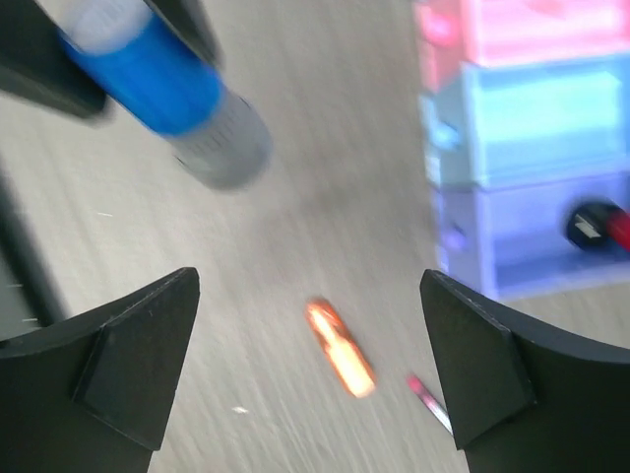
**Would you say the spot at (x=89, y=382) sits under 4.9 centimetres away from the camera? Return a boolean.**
false

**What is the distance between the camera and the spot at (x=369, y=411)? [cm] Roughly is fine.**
approximately 33 centimetres

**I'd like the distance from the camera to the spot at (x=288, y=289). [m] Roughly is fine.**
approximately 0.32 metres

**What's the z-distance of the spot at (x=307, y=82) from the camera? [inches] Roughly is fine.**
approximately 12 inches

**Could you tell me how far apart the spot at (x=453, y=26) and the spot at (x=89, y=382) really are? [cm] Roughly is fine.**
approximately 28 centimetres

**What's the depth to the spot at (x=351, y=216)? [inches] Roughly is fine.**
approximately 12 inches

